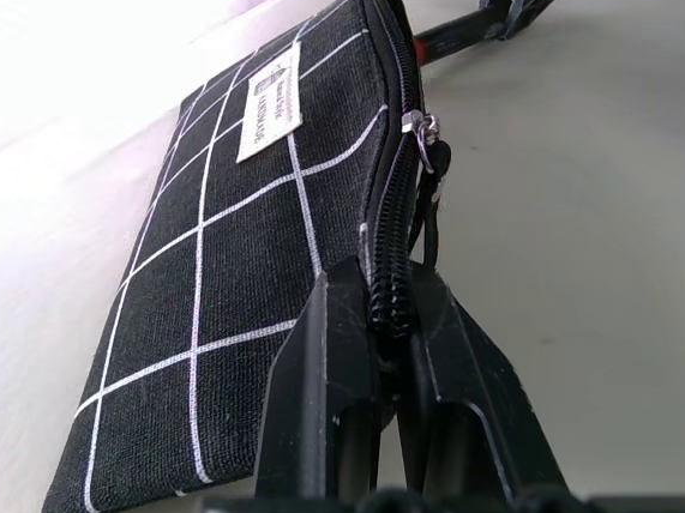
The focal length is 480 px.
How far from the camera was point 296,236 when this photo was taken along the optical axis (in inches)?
4.84

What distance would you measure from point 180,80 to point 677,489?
30.3 centimetres

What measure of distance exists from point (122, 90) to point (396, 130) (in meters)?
0.245

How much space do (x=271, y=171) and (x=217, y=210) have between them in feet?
0.077

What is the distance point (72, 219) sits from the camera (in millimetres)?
211

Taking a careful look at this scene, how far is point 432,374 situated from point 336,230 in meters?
0.057

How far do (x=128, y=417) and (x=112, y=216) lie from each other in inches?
4.39

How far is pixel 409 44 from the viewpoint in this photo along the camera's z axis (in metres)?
0.131

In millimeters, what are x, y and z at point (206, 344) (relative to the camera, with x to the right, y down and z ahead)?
(-36, 23, 123)

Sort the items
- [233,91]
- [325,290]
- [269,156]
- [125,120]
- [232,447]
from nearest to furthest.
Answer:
[325,290]
[232,447]
[269,156]
[233,91]
[125,120]

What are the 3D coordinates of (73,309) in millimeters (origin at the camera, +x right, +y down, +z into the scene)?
(-101, 20, 175)

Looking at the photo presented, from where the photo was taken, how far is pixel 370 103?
12.7 centimetres

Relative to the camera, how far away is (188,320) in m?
0.132

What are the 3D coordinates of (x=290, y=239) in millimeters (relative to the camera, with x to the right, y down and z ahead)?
(-14, -5, 124)

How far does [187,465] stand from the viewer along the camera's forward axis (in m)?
0.109

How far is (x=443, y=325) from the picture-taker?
0.070m

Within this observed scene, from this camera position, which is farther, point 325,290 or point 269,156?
point 269,156

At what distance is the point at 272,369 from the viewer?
68 millimetres

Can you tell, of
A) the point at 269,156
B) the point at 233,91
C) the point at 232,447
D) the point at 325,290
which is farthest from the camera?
the point at 233,91

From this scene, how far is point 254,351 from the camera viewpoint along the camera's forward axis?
11.4cm

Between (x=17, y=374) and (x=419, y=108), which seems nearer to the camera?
(x=419, y=108)

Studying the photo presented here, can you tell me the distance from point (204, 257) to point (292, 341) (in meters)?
0.082

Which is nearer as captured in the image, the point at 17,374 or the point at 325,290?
the point at 325,290
